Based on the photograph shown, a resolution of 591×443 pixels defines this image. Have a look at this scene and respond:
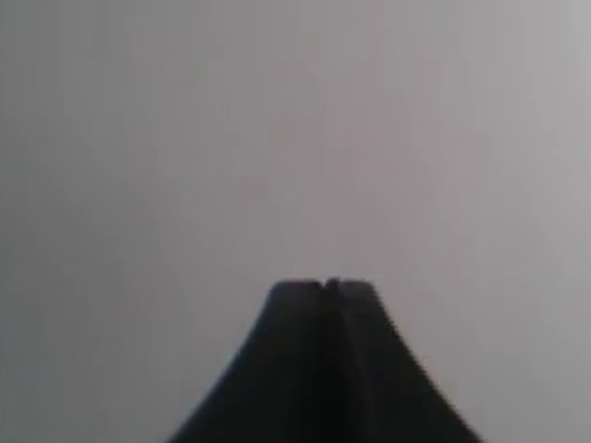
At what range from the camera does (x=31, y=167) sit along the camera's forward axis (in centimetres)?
33.2

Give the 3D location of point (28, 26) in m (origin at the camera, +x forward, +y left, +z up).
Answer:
(0.338, 0.102, 0.074)

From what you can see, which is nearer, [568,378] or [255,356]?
[255,356]

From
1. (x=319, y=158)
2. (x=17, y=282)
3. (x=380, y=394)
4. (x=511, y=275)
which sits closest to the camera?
(x=380, y=394)

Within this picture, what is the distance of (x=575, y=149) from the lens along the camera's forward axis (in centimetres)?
42.6

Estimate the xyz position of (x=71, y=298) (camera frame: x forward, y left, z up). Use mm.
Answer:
(331, 80, -27)

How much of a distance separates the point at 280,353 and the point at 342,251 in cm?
27.7

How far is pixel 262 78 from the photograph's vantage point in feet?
1.212

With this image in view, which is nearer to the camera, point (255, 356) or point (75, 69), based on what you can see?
point (255, 356)

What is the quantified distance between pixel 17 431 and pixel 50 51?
13.6 centimetres

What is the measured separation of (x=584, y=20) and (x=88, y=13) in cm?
24.7

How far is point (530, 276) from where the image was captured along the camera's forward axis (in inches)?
15.95

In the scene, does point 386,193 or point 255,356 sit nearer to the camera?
point 255,356

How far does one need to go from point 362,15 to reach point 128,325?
0.167 m

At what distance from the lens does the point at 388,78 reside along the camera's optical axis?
39.2cm

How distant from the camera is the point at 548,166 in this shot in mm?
418

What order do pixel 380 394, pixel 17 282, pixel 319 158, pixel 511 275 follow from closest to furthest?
pixel 380 394 → pixel 17 282 → pixel 319 158 → pixel 511 275

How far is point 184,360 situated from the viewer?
34.3 cm

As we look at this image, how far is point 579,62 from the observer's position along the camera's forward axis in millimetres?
435

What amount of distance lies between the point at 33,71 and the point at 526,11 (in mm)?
235

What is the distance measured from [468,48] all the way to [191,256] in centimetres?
16.5

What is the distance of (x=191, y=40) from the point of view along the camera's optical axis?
36.0 cm

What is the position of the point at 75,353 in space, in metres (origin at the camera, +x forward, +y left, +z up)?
(0.330, 0.078, -0.046)
